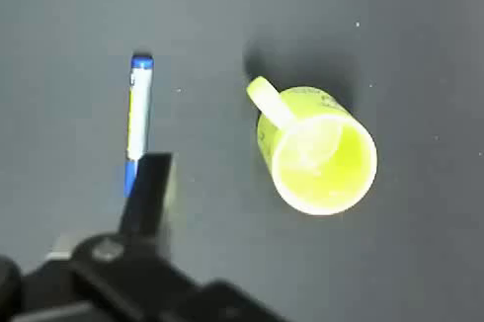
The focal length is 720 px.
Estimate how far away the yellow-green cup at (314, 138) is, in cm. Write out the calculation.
True span ≈ 11.3 cm
Edges: (294, 88), (343, 210)
Apparent span = √((343 − 294)² + (210 − 88)²) = 131 px
Distance from the camera = focal length × true span / apparent span = 720 × 11.3 / 131 = 62.1 cm
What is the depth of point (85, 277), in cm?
11.0
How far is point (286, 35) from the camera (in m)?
0.650
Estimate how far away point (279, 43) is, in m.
0.651
